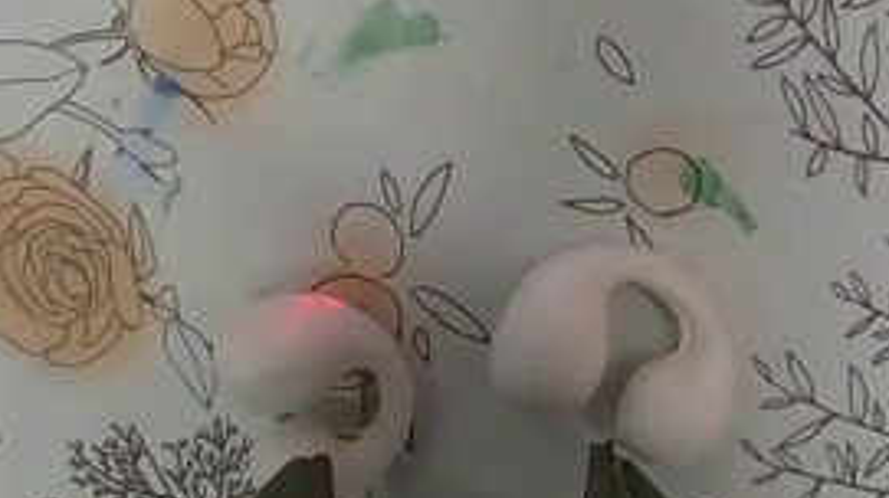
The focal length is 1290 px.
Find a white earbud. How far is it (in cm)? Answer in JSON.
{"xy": [296, 342], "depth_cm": 15.3}
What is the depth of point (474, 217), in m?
0.153
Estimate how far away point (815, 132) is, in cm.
14.0
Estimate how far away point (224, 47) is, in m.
0.154
